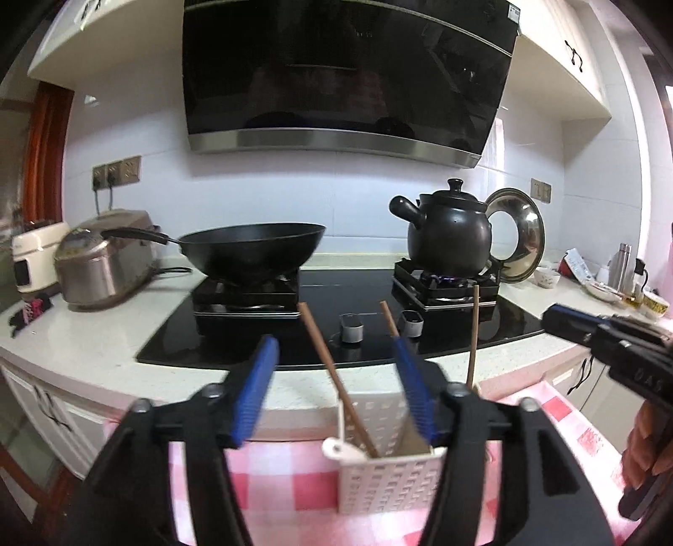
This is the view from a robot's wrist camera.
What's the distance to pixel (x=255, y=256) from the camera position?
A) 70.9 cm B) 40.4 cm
B) 40.4 cm
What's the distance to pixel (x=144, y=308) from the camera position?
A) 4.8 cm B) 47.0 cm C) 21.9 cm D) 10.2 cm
B) 47.0 cm
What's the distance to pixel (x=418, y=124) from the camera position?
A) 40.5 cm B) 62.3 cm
B) 62.3 cm
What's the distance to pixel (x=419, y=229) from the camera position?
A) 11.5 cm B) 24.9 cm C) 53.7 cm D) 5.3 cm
C) 53.7 cm
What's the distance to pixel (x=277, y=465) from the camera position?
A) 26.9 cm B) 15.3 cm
A) 26.9 cm
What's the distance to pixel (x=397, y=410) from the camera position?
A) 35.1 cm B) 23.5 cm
B) 23.5 cm
